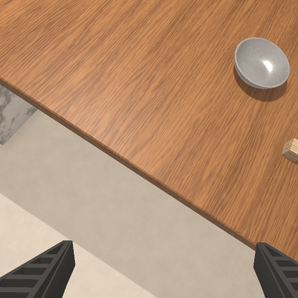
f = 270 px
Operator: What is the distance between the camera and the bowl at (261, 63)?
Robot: 448 mm
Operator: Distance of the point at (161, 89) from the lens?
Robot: 407 mm
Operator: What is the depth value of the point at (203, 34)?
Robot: 455 mm
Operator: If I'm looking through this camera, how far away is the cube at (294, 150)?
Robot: 380 mm
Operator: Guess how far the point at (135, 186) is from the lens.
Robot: 1120 mm
